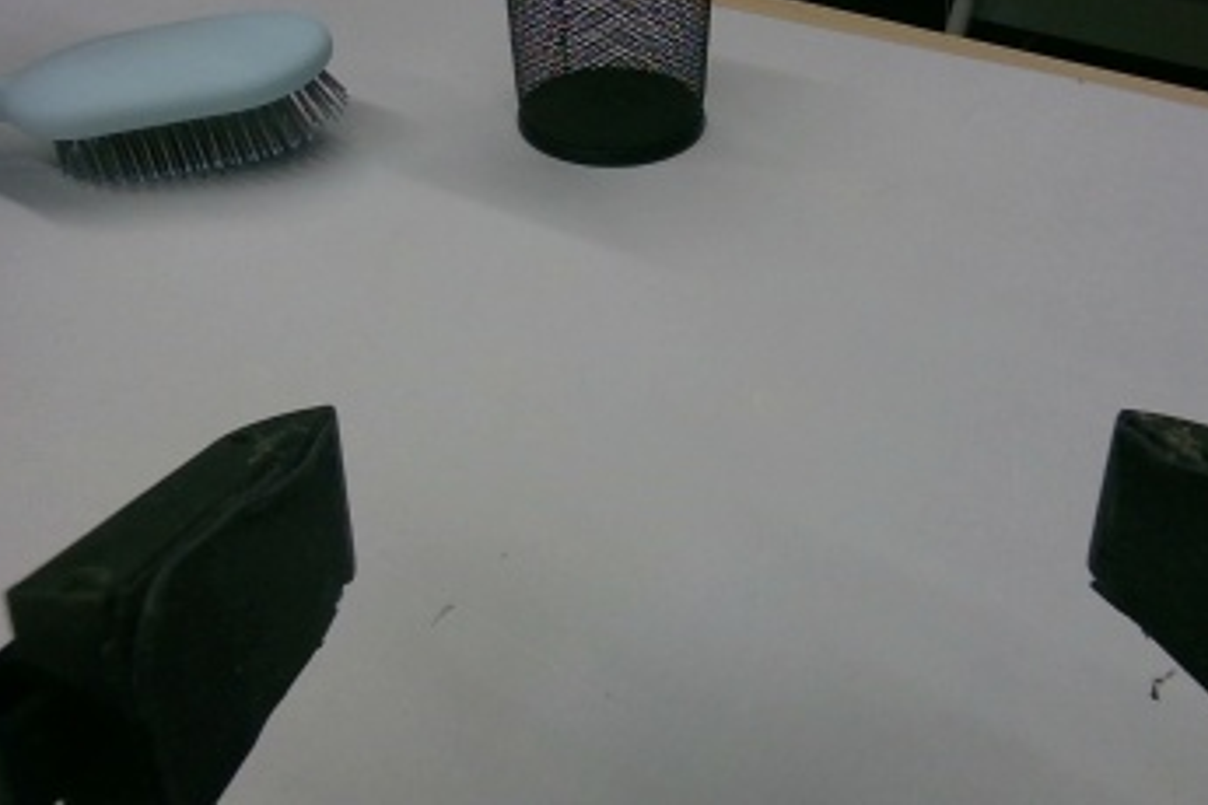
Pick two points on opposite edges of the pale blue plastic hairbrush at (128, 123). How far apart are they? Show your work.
Actual span ≈ 5.3 cm
Endpoints: (113, 37), (139, 179)
Span in pixels = √((139 − 113)² + (179 − 37)²) = 144 px
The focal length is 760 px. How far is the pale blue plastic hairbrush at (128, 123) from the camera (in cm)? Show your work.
Distance from the camera = focal length × actual span ÷ span in pixels = 760 × 5.3 ÷ 144 = 28.0 cm
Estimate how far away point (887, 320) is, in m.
0.251
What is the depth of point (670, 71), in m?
0.295
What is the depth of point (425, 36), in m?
0.403
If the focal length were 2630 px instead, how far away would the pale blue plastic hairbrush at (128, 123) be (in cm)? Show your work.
Distance from the camera = focal length × actual span ÷ span in pixels = 2630 × 5.3 ÷ 144 = 96.8 cm
